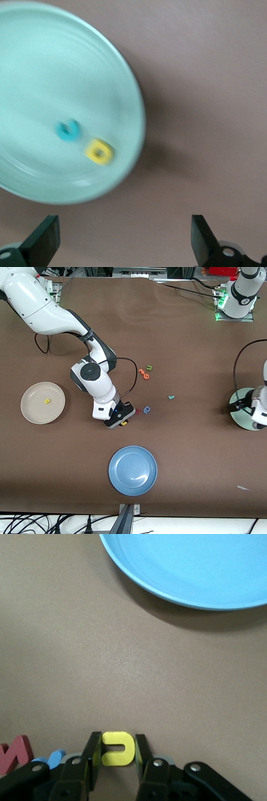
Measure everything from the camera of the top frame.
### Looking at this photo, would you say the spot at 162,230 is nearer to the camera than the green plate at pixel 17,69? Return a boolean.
false

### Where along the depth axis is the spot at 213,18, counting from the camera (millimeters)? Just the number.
201

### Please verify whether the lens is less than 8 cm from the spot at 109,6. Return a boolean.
false

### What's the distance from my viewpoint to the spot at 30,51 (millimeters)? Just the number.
218

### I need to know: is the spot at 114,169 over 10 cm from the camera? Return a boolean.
true

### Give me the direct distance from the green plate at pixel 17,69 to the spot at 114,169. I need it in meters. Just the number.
0.140

